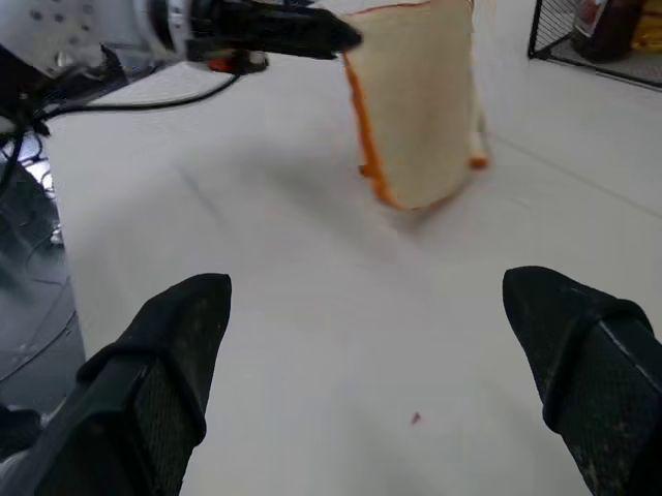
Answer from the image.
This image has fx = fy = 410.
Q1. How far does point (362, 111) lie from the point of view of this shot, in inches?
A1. 11.6 in

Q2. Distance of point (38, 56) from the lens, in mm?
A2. 272 mm

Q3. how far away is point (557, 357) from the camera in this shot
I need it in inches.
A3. 2.9 in

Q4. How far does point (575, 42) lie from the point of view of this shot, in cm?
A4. 45.1 cm

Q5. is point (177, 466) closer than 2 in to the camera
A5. Nope

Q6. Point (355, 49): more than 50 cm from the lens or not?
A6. Nope

